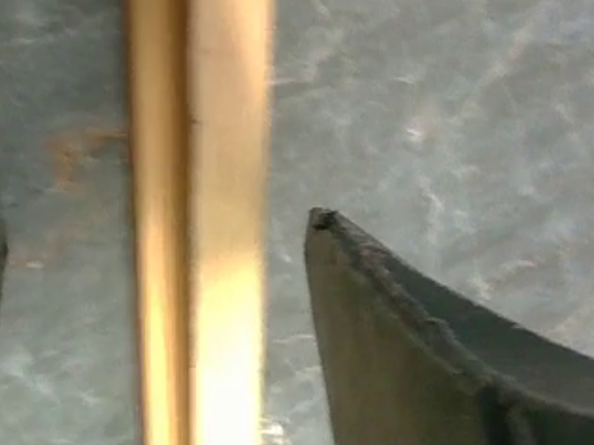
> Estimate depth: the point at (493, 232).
About 0.223 metres
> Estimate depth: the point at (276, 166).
About 0.176 metres
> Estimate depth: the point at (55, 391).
About 0.173 metres
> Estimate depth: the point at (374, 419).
About 0.108 metres
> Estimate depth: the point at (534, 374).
About 0.083 metres
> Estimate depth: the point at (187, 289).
About 0.173 metres
